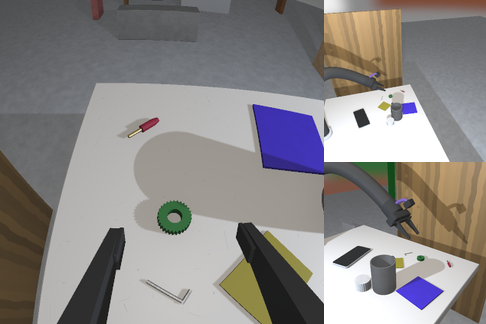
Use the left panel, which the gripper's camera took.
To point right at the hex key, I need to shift 0.00 m left and 0.09 m down.
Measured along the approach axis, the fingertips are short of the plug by 0.16 m.
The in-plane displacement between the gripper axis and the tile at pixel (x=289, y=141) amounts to 0.15 m right and 0.01 m up.
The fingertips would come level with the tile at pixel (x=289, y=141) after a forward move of 0.15 m.
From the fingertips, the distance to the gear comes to 0.09 m.
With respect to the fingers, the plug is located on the left.
